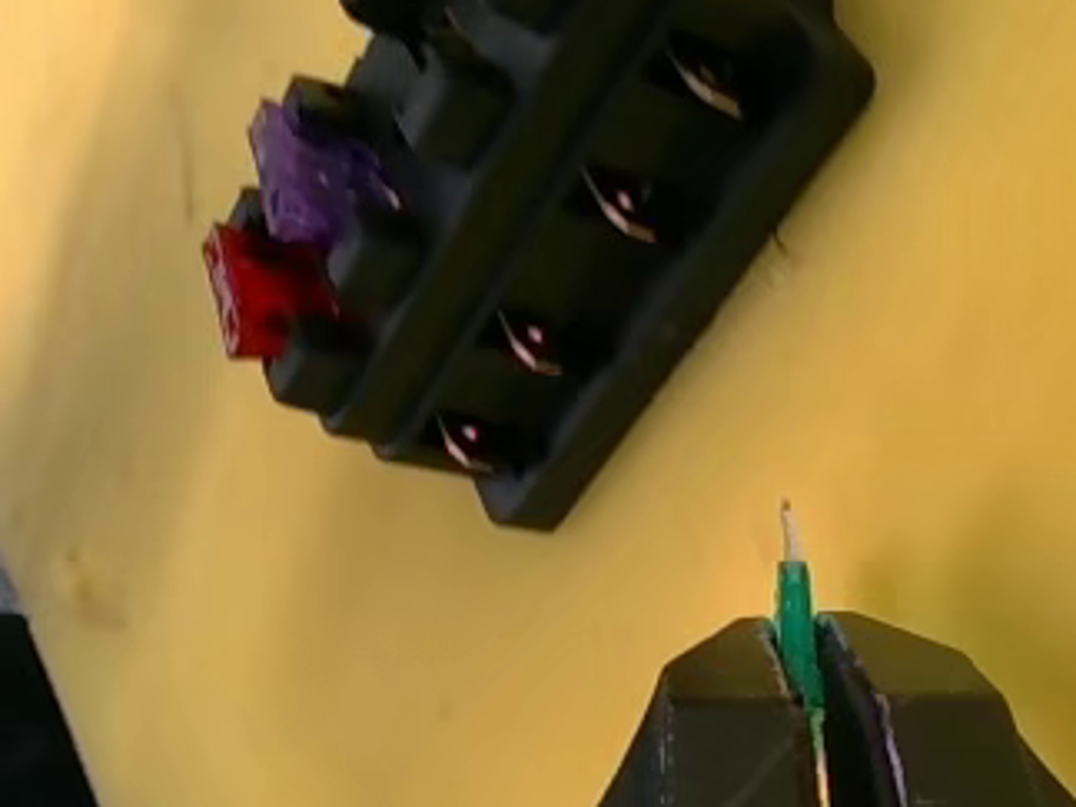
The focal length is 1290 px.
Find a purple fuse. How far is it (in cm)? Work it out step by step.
Location: (320, 177)
Endpoints: (259, 183), (380, 160)
Size in pixels = sqrt((380 - 259)**2 + (183 - 160)**2) = 123 px
Actual size ~ 1.4 cm
Depth = focal length * actual size / size in pixels = 1290 * 1.4 / 123 = 14.7 cm
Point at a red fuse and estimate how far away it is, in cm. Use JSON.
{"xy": [267, 280], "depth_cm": 15.3}
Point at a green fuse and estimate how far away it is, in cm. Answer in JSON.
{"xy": [792, 596], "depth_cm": 10.8}
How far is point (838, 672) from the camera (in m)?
0.091
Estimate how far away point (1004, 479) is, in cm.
11.5
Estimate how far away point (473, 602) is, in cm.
18.1
